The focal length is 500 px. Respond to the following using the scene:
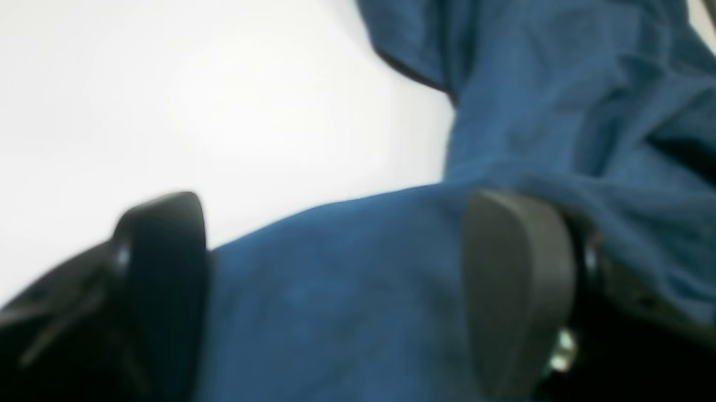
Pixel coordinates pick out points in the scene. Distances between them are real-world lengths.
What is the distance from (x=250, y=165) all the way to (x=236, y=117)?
0.018 meters

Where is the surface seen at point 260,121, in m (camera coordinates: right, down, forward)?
(-0.035, -0.028, 0.180)

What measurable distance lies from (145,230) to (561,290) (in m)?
0.069

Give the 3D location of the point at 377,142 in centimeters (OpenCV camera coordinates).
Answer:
(0.8, -2.3, 20.5)

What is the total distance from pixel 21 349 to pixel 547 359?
3.07 inches

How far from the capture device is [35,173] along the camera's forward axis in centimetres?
13.5

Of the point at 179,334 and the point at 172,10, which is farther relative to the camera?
the point at 172,10

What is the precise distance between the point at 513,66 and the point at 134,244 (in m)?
0.208

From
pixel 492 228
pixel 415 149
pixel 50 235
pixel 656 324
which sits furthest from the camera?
pixel 415 149

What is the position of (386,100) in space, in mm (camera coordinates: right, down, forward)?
(12, -41, 215)

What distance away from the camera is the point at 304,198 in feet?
0.586

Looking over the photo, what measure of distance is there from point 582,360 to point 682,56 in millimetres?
342

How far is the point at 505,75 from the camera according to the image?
9.44 inches

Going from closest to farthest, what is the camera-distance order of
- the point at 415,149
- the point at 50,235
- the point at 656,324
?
the point at 656,324 → the point at 50,235 → the point at 415,149

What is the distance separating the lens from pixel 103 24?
16.0cm

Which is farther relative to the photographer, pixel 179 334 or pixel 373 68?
pixel 373 68

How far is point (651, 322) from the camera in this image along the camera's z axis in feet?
0.222

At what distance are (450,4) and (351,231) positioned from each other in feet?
0.464

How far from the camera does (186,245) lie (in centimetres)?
10.3

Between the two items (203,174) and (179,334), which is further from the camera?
(203,174)

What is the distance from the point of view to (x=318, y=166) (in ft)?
0.612

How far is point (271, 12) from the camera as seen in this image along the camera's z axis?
19.9cm

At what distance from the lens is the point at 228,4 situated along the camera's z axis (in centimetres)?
18.9
